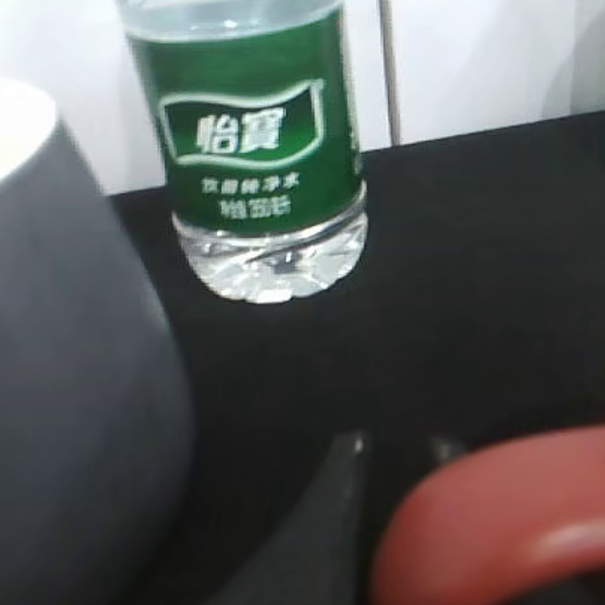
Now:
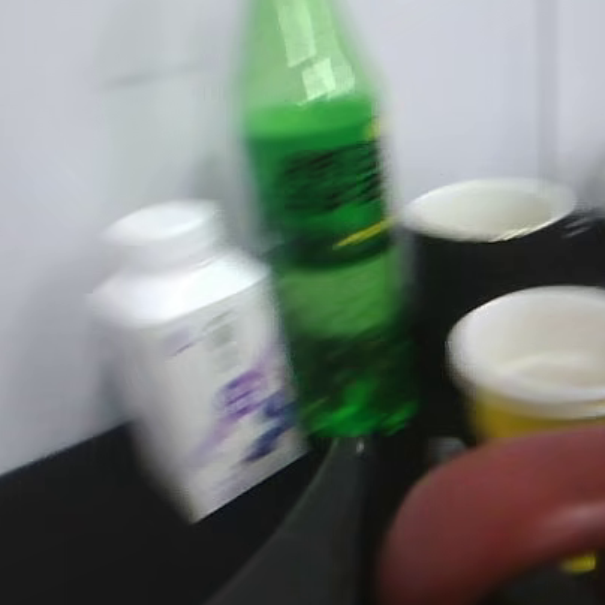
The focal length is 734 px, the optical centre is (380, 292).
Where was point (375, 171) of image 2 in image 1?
out of view
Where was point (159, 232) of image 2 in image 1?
out of view
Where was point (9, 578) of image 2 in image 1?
[493, 213]
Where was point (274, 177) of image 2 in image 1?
out of view
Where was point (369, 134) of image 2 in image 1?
out of view
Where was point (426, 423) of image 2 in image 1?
out of view
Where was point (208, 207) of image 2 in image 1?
out of view
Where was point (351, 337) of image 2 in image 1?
out of view
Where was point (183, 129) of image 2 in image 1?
out of view
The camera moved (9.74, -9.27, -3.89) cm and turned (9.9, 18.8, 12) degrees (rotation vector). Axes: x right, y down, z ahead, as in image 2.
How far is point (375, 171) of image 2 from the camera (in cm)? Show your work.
Match in image 1: out of view, so can't triangulate
Estimated depth: about 29.6 cm
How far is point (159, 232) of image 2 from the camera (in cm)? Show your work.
Match in image 1: out of view, so can't triangulate
Estimated depth: about 28.3 cm
